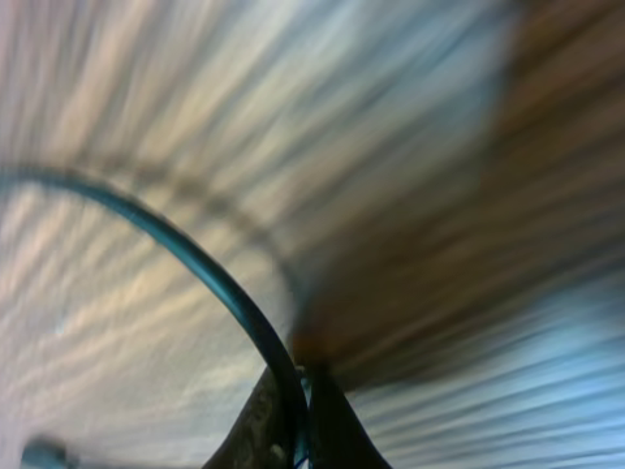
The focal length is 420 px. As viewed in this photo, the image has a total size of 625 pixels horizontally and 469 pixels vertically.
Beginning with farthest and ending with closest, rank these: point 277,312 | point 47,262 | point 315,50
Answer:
1. point 47,262
2. point 277,312
3. point 315,50

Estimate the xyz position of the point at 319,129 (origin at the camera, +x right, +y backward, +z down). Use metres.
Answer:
(0.001, -0.066, -0.016)

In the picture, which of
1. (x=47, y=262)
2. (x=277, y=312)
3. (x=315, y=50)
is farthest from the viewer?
(x=47, y=262)

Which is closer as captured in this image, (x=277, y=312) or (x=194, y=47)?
(x=194, y=47)

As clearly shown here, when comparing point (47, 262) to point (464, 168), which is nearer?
point (464, 168)

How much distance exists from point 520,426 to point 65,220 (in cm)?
11.2

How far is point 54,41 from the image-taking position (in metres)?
0.078

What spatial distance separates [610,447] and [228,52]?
3.68 inches

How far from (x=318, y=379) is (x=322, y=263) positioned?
0.077 feet

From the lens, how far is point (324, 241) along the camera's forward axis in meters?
0.077

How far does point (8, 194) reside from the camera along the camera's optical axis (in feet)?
0.360

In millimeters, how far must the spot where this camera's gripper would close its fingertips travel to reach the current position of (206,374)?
35

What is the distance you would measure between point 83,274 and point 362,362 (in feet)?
0.259

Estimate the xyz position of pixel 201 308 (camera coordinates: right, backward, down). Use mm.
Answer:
(-27, -101, 18)

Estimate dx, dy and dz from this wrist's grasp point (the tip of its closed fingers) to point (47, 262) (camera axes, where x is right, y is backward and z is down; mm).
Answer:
(-75, -24, -26)

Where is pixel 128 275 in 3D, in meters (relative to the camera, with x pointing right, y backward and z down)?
(-0.047, -0.106, 0.010)

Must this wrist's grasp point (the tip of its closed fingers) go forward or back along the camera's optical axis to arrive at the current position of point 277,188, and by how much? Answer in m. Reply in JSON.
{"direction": "back", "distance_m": 0.020}

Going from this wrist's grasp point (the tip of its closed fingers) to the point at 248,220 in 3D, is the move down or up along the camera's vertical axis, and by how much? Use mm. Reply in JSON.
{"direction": "up", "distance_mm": 37}

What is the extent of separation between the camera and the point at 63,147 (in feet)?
0.301

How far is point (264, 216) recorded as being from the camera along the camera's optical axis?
7.9cm

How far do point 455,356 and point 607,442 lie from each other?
0.030 meters

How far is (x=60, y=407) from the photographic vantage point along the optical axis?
0.173m

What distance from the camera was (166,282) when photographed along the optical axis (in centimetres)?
10.1

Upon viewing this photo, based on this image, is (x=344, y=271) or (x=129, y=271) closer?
(x=344, y=271)

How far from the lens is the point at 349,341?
8.7cm

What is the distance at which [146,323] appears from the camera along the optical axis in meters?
0.114

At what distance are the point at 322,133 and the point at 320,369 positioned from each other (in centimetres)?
5.0
